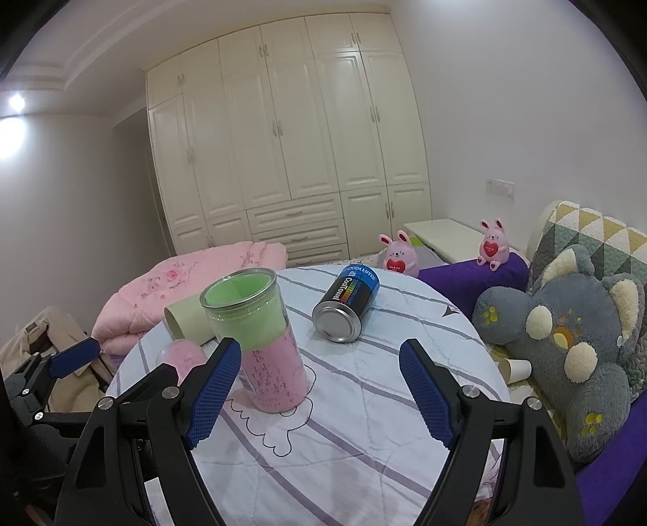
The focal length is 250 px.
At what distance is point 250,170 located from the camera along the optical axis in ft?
6.05

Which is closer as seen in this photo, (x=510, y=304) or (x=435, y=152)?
(x=510, y=304)

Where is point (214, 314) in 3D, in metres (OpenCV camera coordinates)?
(-0.080, 0.028, 0.177)

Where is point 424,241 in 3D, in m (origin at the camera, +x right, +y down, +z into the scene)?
(0.607, -0.209, 1.343)

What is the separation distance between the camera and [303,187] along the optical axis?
1912 mm

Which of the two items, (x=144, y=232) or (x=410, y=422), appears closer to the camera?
(x=410, y=422)

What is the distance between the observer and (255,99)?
5.240 ft

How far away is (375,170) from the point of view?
185.8cm

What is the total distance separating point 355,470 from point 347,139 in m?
2.04

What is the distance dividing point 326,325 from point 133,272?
10.165 feet

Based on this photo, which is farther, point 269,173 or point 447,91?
point 269,173

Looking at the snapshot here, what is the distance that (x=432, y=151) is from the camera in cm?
165.3

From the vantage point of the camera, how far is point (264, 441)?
0.19 metres

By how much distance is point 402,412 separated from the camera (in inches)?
7.63

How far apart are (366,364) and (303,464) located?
133 mm

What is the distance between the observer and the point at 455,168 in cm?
139.8

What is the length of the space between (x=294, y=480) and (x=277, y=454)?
0.104 feet
